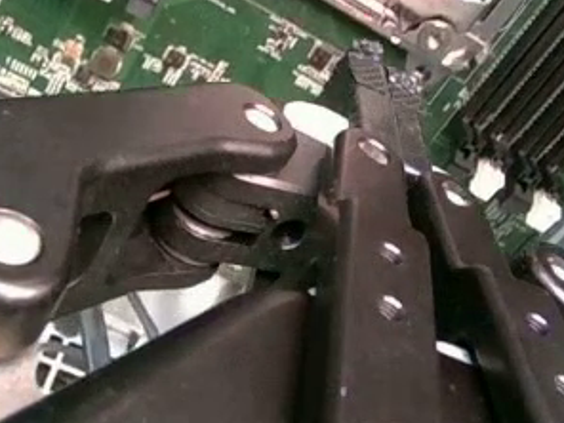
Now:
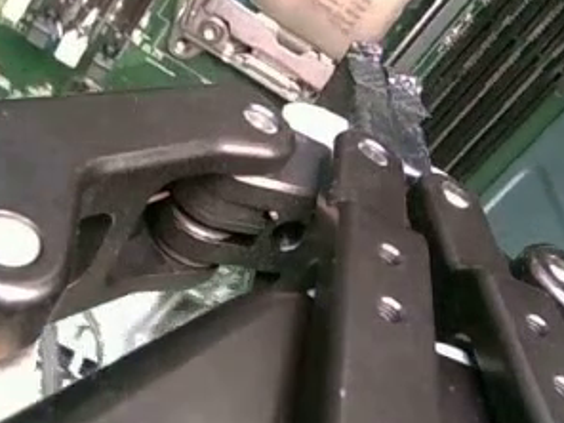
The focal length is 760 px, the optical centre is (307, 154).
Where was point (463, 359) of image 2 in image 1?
on the gripper
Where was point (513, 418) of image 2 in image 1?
on the gripper
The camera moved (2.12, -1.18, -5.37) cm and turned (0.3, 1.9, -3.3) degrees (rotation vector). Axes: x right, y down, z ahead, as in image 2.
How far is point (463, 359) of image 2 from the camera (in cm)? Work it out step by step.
In image 1: it moves with the camera, so can't triangulate
Depth ≈ 9.3 cm
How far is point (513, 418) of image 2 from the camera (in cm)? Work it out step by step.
In image 1: it moves with the camera, so can't triangulate
Depth ≈ 8.0 cm
